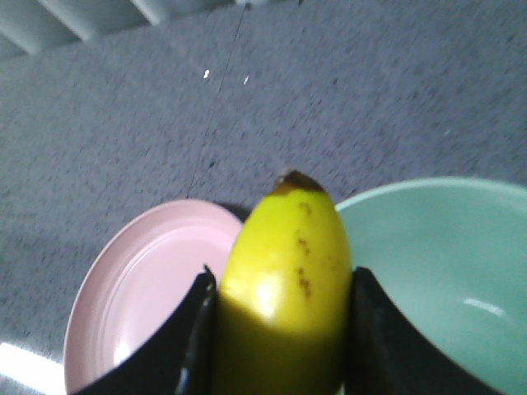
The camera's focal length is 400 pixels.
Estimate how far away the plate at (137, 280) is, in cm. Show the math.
Physical size ≈ 18.2 cm
Edges: (64, 344), (223, 208)
Size in pixels = sqrt((223 - 64)^2 + (344 - 208)^2) = 209 px
Distance from the camera = focal length * physical size / size in pixels = 400 * 18.2 / 209 = 34.8 cm
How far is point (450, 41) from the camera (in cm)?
33.1
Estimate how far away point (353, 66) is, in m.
0.366
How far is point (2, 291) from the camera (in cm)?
45.2
